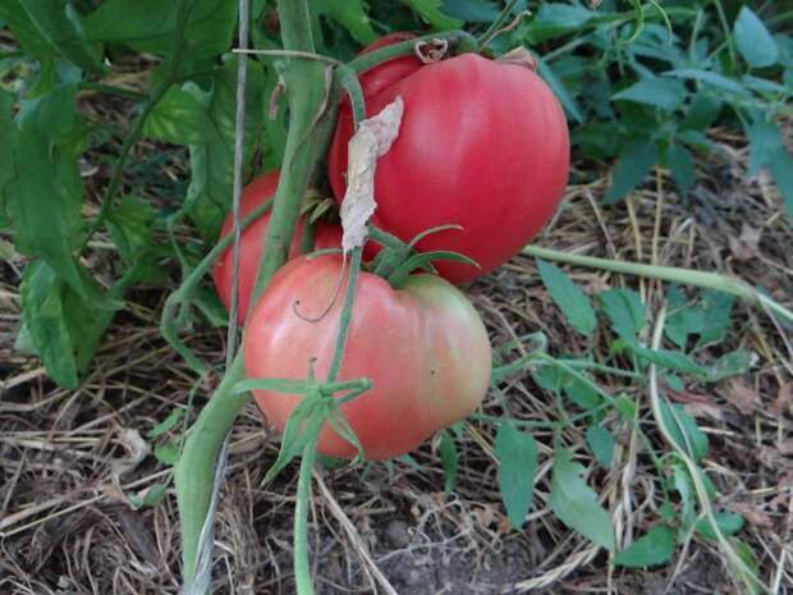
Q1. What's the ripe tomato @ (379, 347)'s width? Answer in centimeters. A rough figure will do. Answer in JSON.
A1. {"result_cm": 9}

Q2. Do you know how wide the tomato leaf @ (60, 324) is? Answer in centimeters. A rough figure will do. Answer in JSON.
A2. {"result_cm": 4}

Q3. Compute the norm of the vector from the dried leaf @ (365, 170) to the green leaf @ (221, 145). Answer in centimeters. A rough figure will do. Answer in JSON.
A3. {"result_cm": 15}

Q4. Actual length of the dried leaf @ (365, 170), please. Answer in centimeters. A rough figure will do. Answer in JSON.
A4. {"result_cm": 6}

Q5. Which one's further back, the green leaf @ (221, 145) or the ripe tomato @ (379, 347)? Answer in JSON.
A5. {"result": "green leaf"}

